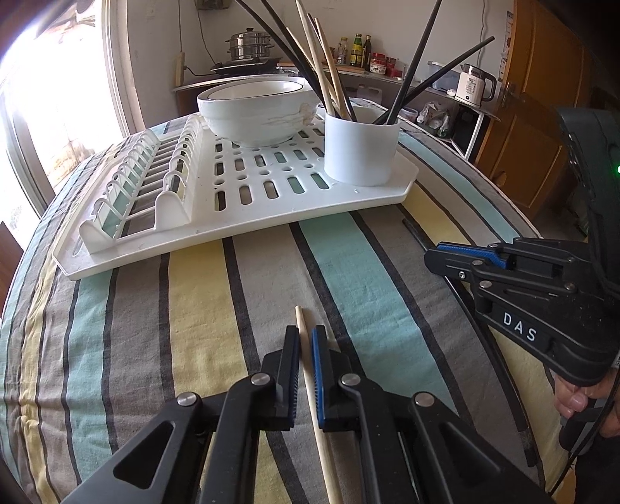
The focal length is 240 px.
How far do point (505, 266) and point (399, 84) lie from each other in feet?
3.905

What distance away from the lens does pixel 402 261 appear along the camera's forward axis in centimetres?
16.6

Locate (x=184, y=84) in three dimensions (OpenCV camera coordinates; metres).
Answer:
(-0.729, -1.108, 0.942)

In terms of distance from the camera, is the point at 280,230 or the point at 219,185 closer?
the point at 280,230

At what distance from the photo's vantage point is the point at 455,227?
195 millimetres

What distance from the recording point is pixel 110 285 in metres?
0.142

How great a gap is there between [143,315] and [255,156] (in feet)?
0.676

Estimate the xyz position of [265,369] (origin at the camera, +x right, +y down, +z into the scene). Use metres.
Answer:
(-0.017, 0.039, 0.090)

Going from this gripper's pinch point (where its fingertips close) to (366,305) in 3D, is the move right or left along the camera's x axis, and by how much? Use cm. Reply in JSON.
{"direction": "right", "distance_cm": 3.7}

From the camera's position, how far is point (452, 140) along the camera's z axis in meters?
1.182

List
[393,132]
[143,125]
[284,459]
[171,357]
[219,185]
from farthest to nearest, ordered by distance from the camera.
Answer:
[143,125] → [219,185] → [393,132] → [171,357] → [284,459]

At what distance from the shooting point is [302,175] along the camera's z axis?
214mm

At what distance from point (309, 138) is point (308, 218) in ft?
0.553

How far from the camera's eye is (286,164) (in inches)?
9.04

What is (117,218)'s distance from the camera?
174 mm

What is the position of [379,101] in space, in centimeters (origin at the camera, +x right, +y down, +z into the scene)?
(44.8, -104.8, 114.3)

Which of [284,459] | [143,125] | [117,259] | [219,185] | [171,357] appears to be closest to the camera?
[284,459]

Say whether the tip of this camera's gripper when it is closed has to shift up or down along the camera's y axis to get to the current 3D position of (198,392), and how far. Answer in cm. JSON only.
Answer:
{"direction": "down", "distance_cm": 3.0}

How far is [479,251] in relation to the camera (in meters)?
0.129

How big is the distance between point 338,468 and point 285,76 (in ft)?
1.359

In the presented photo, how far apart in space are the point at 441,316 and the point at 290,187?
6.31 inches

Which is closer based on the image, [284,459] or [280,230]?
[284,459]

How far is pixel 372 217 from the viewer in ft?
0.631

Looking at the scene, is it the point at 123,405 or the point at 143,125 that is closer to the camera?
the point at 123,405

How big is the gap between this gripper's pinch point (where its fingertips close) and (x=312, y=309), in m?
0.016

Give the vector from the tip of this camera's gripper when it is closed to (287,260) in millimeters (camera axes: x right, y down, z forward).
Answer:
(-13, -42, 32)

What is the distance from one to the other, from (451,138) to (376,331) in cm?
168.5
